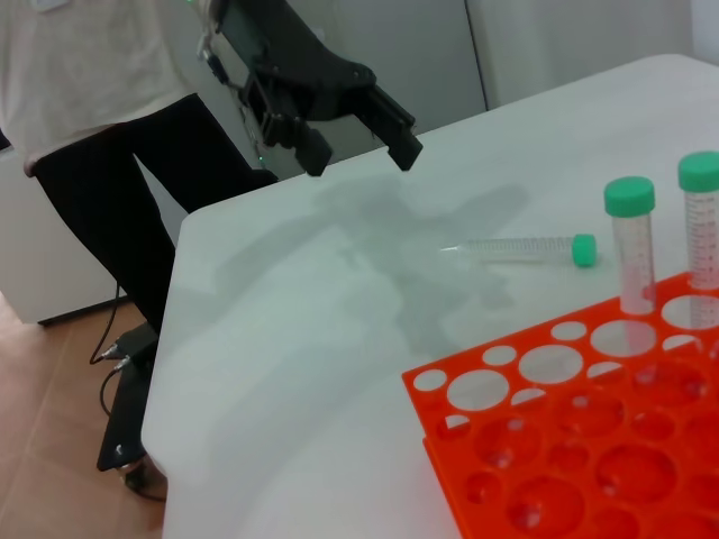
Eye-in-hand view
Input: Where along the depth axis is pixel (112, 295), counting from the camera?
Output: roughly 270 cm
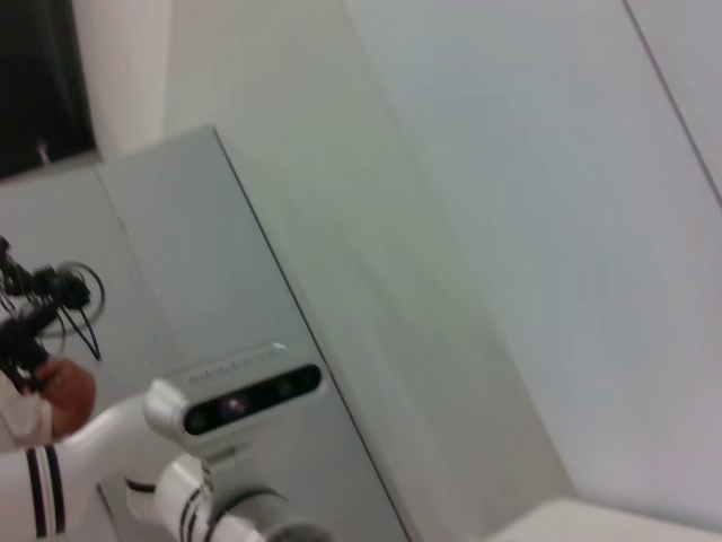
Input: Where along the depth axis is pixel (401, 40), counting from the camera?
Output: roughly 74 cm
